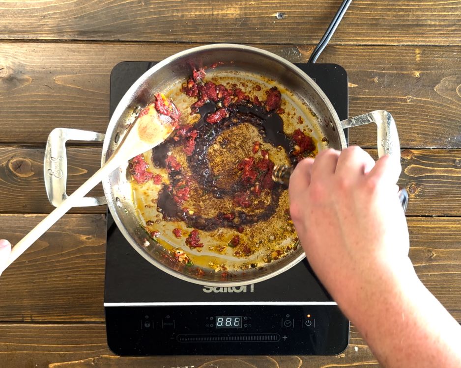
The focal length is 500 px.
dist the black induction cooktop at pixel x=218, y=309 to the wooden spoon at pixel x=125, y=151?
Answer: 21.7 cm
